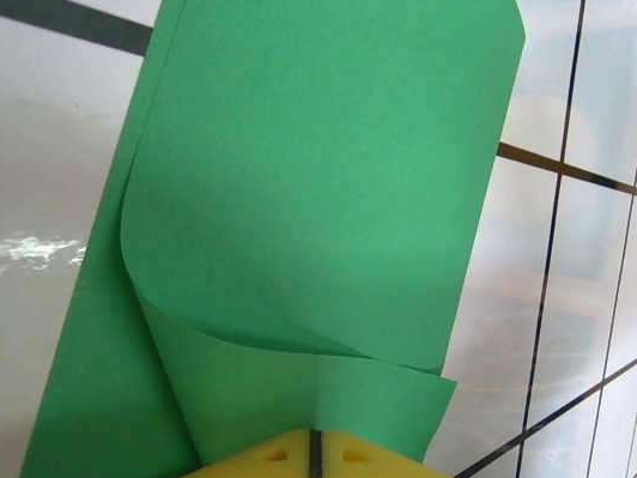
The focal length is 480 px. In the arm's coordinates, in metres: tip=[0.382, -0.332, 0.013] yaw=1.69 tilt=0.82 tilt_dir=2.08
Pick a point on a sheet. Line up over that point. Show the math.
Sheet: at (323, 206)
Going straight down, the gripper lands at: (304, 447)
Offset right in the image ≈ 0.004 m
Offset up in the image ≈ 0.049 m
Image right, in the arm's axes = (cos(yaw), sin(yaw)) = (cos(1.69), sin(1.69)) = (-0.119, 0.993)
Image up, in the arm's axes = (-sin(yaw), cos(yaw)) = (-0.993, -0.119)
Move = offset right * image right + offset up * image up = 0.004 * (-0.119, 0.993) + 0.049 * (-0.993, -0.119) = (-0.049, -0.002) m
Goal = tip + move = (0.382, -0.332) + (-0.049, -0.002) = (0.333, -0.334) m
Length of the move = sqrt((-0.049)^2 + (-0.002)^2) = 0.049 m
Lined up to begin with (within 0.02 m)? 0.049 >= 0.02, so no
